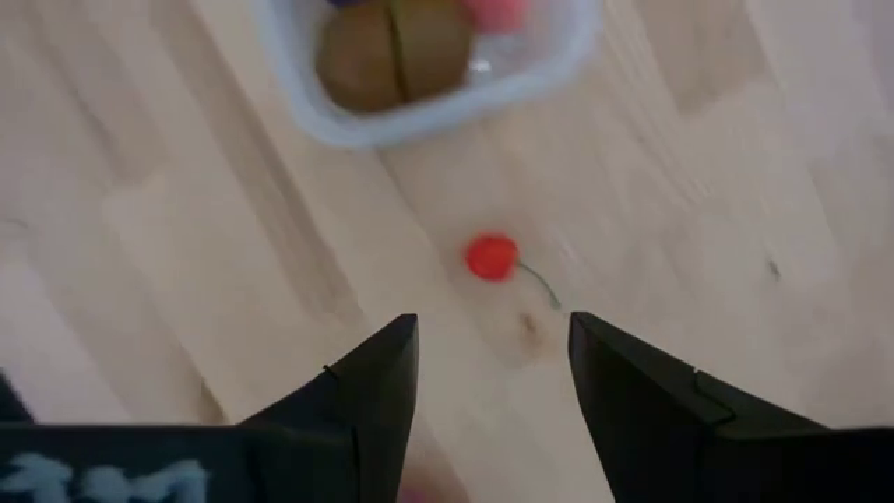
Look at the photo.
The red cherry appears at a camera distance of twenty-two centimetres.
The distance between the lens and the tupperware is seventeen centimetres.
